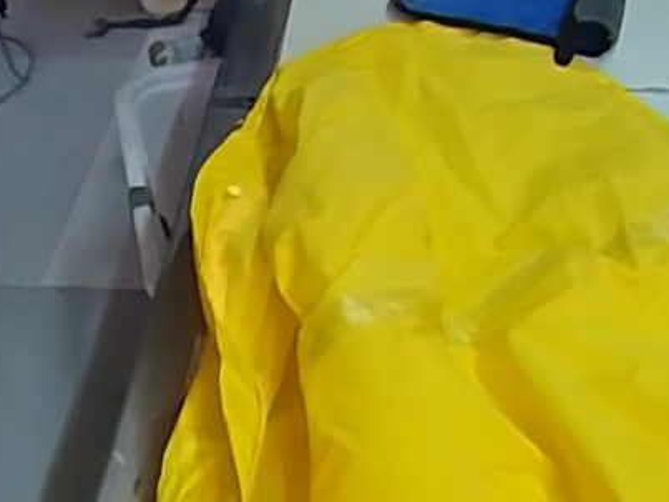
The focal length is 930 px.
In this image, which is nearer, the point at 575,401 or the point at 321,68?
the point at 575,401

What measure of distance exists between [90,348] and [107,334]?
56mm

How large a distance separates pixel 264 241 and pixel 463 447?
182mm

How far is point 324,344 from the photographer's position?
48.2 cm

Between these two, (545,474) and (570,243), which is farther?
(570,243)

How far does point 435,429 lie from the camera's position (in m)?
0.460

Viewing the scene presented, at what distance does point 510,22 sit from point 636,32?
0.528ft

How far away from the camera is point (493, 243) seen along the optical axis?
2.177 ft

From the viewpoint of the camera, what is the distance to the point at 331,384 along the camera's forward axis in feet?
1.531

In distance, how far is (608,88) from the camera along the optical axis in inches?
32.56

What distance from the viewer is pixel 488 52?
868mm

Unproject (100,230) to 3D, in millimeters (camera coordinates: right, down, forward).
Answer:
(-500, -44, 2035)

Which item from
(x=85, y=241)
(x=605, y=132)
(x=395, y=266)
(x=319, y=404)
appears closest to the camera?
(x=319, y=404)

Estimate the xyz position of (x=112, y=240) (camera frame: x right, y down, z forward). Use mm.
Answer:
(-463, -22, 1980)

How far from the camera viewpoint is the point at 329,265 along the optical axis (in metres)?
0.516

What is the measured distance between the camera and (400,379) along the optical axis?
0.462 meters

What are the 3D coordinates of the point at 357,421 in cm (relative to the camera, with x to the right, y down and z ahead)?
(1.1, 8.3, 45.2)

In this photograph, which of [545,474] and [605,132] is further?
[605,132]

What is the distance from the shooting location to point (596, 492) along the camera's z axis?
45.8cm

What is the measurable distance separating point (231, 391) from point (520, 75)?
1.594ft

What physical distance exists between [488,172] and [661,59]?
1.188 ft

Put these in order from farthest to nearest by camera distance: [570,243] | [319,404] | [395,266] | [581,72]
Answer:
[581,72] > [570,243] > [395,266] > [319,404]

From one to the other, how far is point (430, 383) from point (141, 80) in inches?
54.64
